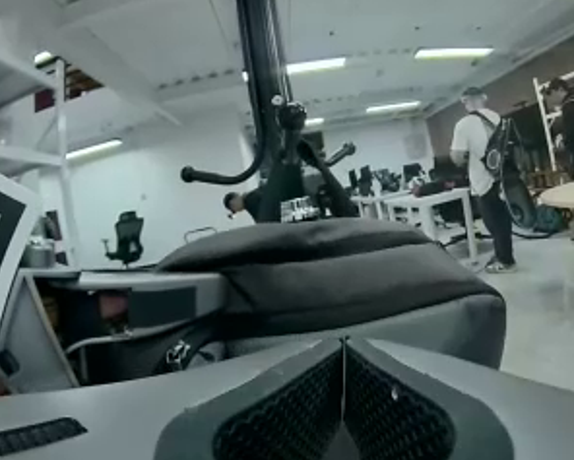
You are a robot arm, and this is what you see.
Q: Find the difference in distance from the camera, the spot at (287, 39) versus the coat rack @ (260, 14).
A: 2.72 metres
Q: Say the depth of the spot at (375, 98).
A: 4.35 metres
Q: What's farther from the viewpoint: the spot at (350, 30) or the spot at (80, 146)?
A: the spot at (80, 146)
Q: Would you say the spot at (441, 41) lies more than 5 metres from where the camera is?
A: no
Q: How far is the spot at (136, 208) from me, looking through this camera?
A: 4.68 metres
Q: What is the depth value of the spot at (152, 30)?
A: 2.40 metres
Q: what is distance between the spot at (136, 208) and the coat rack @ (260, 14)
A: 5.03 metres
